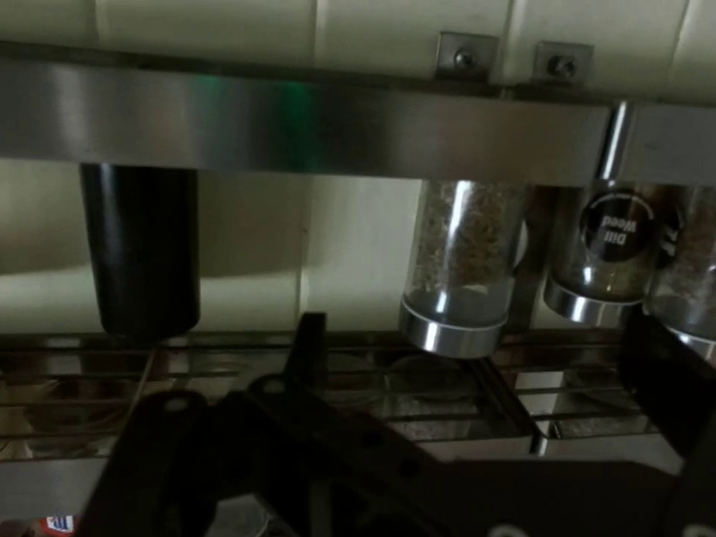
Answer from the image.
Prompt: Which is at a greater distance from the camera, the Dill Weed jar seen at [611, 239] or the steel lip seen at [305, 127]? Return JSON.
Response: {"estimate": "Dill Weed jar"}

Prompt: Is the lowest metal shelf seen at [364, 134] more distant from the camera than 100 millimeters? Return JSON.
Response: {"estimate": true}

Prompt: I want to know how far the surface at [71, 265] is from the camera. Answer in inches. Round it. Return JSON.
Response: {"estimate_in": 10}

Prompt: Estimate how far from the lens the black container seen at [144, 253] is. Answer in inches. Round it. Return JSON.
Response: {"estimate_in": 8}

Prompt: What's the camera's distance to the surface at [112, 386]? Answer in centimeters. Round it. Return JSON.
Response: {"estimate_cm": 24}

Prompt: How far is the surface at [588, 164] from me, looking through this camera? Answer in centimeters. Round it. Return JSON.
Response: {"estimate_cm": 17}

